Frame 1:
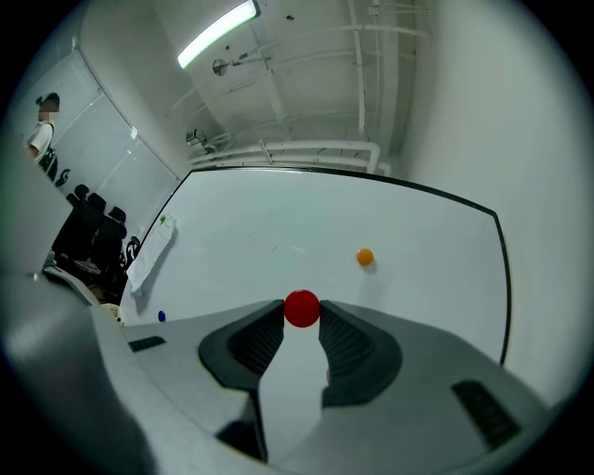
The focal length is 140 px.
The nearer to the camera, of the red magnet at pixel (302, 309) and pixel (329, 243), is the red magnet at pixel (302, 309).
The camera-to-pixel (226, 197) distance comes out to 39.1 cm.
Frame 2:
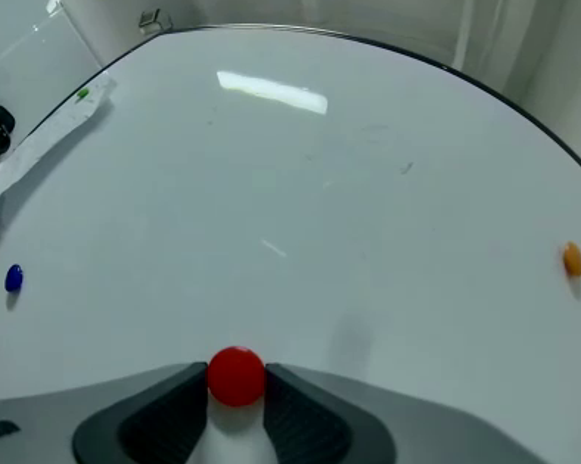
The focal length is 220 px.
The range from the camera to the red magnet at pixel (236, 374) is 9.6 cm.
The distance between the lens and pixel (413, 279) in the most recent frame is 12.3 cm.
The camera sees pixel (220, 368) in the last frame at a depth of 9.5 cm.
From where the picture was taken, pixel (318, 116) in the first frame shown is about 172.0 cm away.
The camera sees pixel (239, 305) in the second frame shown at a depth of 11.4 cm.
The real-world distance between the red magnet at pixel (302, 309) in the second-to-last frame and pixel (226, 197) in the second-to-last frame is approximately 40.2 cm.
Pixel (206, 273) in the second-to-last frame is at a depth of 28.1 cm.
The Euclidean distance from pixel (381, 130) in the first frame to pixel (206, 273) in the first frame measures 214.7 cm.
